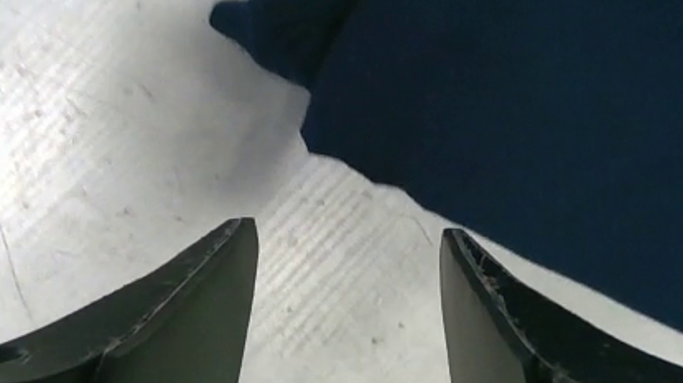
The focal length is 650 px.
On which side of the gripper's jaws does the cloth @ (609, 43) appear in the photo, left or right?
right

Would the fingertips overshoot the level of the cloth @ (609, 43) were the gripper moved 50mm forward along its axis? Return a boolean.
false

